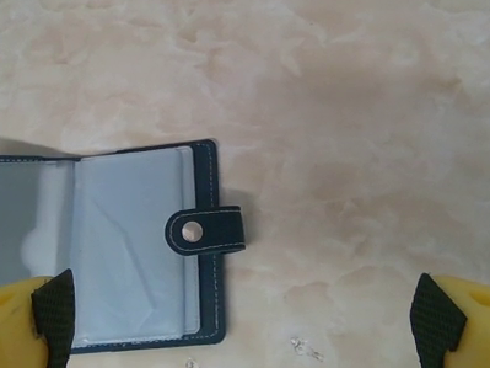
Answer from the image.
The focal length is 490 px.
**To tap the wallet at (141, 229) on the edge nearest to the gripper, which edge should the gripper aim for, right or left as seen by the camera?**
right

**If a tag for the gripper must sit beside it facing away from the wallet at (141, 229), should it go on the gripper's right or left side?**
right

